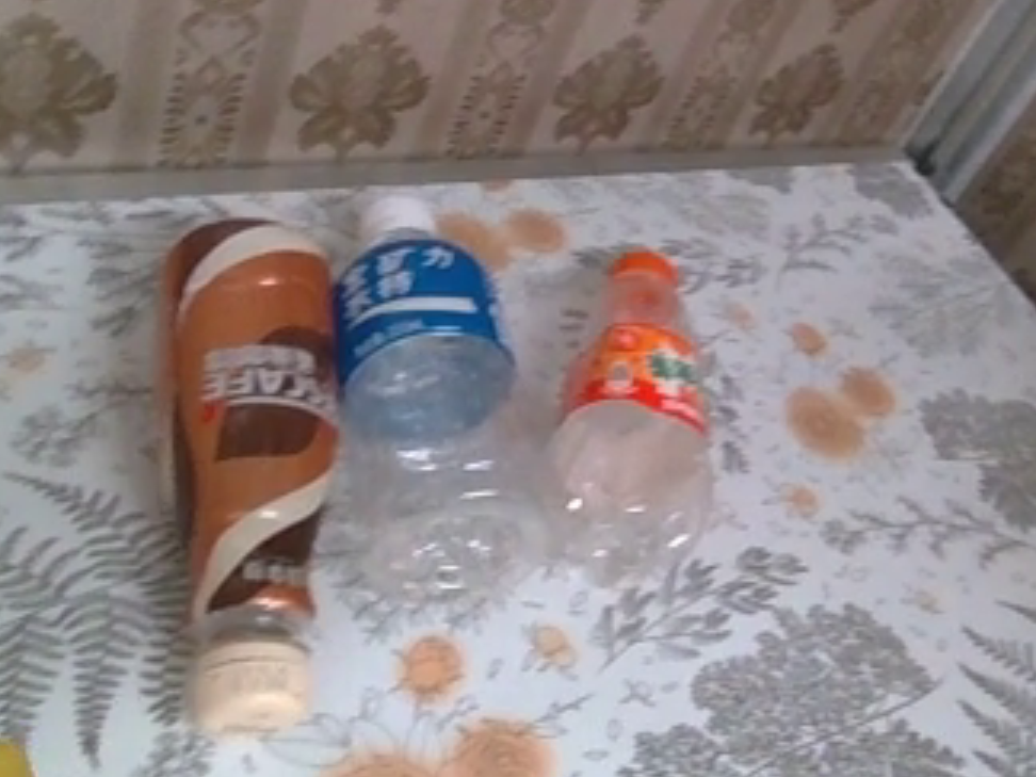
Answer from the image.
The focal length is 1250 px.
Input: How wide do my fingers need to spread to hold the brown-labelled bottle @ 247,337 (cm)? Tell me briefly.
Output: The physical width of the brown-labelled bottle @ 247,337 comes out to 4.8cm.
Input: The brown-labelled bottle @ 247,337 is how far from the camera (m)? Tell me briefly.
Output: From where the picture was taken, the brown-labelled bottle @ 247,337 is about 0.391m away.
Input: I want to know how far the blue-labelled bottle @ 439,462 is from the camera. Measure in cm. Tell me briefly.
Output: From where the picture was taken, the blue-labelled bottle @ 439,462 is about 46.0cm away.
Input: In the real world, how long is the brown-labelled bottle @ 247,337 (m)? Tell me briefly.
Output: The real-world length of the brown-labelled bottle @ 247,337 comes to approximately 0.164m.
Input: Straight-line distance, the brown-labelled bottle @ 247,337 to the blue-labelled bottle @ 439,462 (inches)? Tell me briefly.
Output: Between the brown-labelled bottle @ 247,337 and the blue-labelled bottle @ 439,462, the distance is 3.8in.
